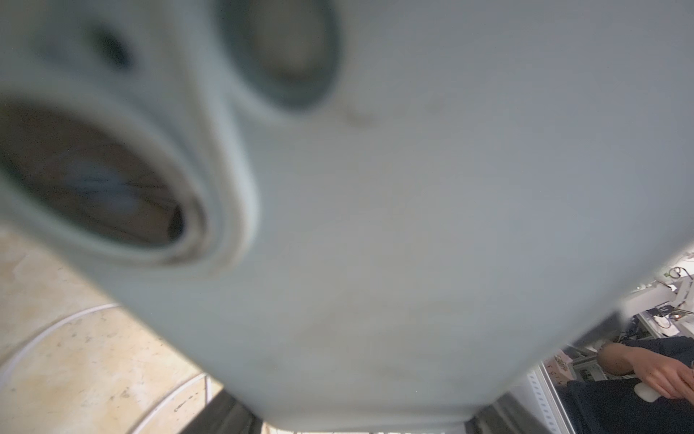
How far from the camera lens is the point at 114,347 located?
22.6cm

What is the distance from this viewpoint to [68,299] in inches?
8.91

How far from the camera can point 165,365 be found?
238mm

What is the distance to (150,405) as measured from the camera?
21.8 cm

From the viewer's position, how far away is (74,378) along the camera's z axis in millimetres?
203

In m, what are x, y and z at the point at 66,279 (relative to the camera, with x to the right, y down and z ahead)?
(-0.277, 0.046, 0.233)

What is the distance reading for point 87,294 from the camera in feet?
0.77

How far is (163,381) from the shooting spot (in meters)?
0.23

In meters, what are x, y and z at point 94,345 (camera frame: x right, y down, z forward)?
(-0.236, 0.099, 0.220)

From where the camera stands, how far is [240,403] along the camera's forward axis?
7.5cm

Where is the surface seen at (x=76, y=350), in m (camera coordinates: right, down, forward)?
(-0.244, 0.099, 0.212)

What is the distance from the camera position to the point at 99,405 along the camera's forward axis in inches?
7.98
